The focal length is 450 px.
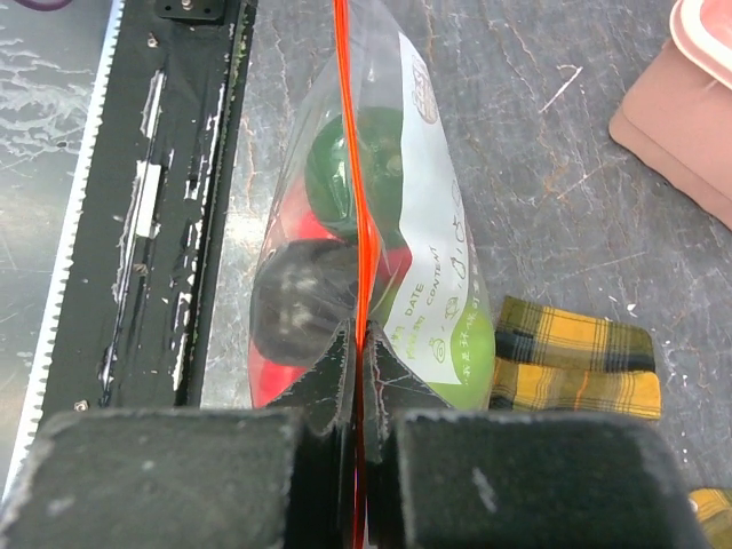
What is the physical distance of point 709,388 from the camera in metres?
0.38

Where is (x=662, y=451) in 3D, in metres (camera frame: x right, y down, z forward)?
(0.021, 0.013, 0.032)

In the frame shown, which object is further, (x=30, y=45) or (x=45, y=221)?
(x=30, y=45)

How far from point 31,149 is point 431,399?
0.49 m

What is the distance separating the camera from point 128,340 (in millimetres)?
387

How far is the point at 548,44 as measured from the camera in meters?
0.45

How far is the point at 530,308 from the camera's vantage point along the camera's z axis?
39.0 cm

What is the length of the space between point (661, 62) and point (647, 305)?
199mm

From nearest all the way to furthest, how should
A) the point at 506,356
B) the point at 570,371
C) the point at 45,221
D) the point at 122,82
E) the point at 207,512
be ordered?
the point at 207,512 → the point at 570,371 → the point at 506,356 → the point at 45,221 → the point at 122,82

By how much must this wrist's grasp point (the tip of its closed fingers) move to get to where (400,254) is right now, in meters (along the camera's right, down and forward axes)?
(0.015, -0.025, 0.016)

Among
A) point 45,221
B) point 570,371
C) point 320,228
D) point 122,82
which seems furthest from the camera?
point 122,82

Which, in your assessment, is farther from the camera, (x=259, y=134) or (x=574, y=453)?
(x=259, y=134)

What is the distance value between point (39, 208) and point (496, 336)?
1.414 feet

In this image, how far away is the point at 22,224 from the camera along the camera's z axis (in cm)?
40.6

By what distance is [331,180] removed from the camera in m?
0.18

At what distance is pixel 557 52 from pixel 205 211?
38.1 centimetres

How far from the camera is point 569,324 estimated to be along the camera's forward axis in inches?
15.05

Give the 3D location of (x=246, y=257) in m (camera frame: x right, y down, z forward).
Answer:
(-0.108, -0.016, 0.403)

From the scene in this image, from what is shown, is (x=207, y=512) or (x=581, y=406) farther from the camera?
(x=581, y=406)

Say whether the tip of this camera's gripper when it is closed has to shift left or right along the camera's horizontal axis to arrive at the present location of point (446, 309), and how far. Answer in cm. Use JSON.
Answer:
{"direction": "right", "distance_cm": 3.6}

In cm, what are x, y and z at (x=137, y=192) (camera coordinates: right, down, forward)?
(-21.2, -7.8, 41.3)

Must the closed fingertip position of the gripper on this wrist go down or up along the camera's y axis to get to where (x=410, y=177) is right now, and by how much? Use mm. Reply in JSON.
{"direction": "up", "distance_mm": 54}

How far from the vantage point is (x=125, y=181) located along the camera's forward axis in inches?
16.33

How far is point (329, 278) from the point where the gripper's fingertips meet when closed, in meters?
0.04

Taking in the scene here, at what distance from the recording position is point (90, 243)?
0.40 metres

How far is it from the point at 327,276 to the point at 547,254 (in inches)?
11.24

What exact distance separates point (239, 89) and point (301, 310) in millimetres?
334
